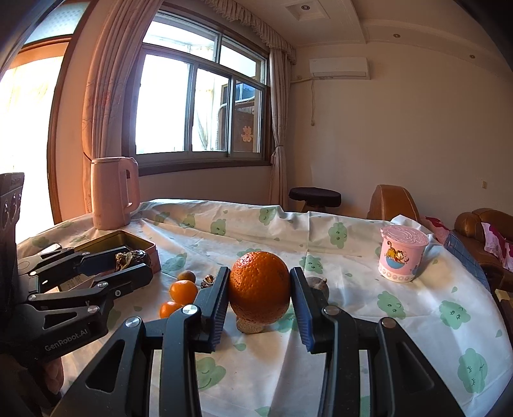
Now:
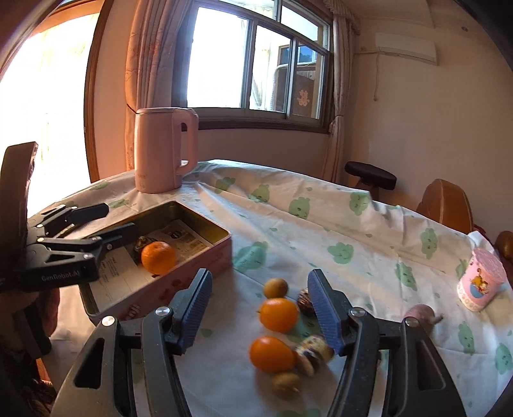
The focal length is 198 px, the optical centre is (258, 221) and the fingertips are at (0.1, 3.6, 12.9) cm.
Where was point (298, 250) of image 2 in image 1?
[212, 256]
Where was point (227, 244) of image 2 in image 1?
[152, 252]
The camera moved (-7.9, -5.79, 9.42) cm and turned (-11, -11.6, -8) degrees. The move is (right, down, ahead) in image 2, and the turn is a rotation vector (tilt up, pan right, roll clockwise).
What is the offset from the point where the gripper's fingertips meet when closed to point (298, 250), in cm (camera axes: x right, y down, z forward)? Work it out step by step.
Same point in image 1: (212, 256)
Lens distortion: too large to triangulate
Estimated depth ≈ 29.9 cm
Right of the camera ≈ 6.2 cm
Down from the camera ≈ 4.5 cm
Offset = (right, down, depth) − fingertips = (6.2, 4.5, 29.9) − (0.1, 3.6, 12.9) = (6.1, 0.9, 17.0) cm
If I closed now, would that point be between the fingertips? no
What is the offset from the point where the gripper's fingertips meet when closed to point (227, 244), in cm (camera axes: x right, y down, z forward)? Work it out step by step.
Same point in image 1: (152, 252)
Lens distortion: significant, but it mostly cancels in the depth
Corrected for the turn = (152, 252) rotated by (11, 11.6, 8) degrees = (199, 202)
Shift in y = 202 − 244 = -42 px
Pixels from centre = 202 − 221 = -19 px
Depth = (focal length × move down − pixels from centre × move ahead) ÷ shift = (198 × (-5.79) − (-19) × 9.42) ÷ (-42) = (-1146.42 − (-178.98)) ÷ (-42) = -967.44 ÷ (-42) = 23.0 cm
Right of the camera = (x − centre x) × depth ÷ focal length = (227 − 258) × 23.0 ÷ 198 = -3.6 cm
Down from the camera = (y − centre y) × depth ÷ focal length = (244 − 221) × 23.0 ÷ 198 = 2.7 cm
Offset = (right, down, depth) − fingertips = (-3.6, 2.7, 23.0) − (0.1, 3.6, 12.9) = (-3.7, -0.9, 10.1) cm
If I closed now, would that point be between the fingertips? no
